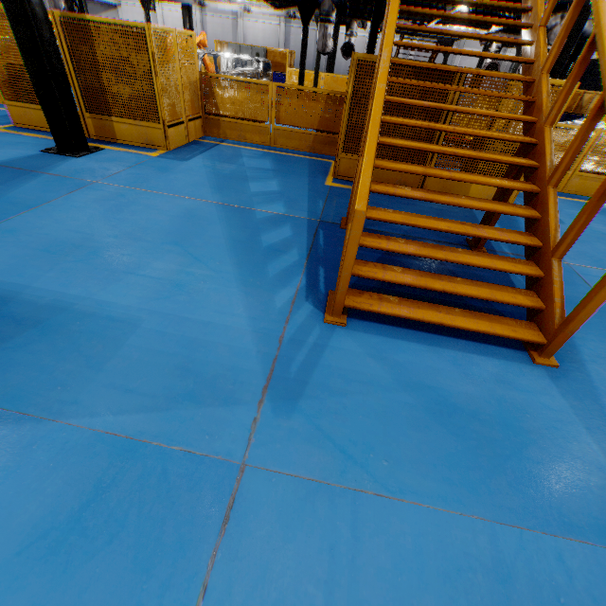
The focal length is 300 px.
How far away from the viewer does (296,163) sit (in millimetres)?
7605

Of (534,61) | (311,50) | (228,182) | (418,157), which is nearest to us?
(534,61)

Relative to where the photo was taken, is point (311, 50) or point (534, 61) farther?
point (311, 50)

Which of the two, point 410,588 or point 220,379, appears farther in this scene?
point 220,379

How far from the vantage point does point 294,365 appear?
8.73ft

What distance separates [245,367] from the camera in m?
2.58

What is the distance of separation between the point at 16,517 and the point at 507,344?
408cm

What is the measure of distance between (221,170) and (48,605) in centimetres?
667

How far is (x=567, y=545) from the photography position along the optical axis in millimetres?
1822

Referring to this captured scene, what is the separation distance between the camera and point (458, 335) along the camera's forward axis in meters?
3.20

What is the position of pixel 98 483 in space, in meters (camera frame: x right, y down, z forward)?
(-1.23, 1.08, 1.81)

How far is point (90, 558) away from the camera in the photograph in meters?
1.56

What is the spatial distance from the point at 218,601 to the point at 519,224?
708cm

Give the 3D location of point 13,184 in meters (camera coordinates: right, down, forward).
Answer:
(-4.69, -1.93, 4.91)

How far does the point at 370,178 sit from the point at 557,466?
2583 millimetres

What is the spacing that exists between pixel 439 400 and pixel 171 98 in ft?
27.1

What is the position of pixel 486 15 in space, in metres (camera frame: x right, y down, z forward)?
(5.30, -8.31, 8.77)

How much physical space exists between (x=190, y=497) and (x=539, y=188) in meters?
4.55

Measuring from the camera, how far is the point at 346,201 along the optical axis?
591cm

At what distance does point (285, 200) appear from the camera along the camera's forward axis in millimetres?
5617

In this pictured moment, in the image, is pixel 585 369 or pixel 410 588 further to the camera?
pixel 585 369

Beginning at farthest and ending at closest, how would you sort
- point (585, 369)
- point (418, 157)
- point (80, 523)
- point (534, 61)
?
point (418, 157), point (534, 61), point (585, 369), point (80, 523)

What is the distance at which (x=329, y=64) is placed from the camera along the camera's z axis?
16.8 meters
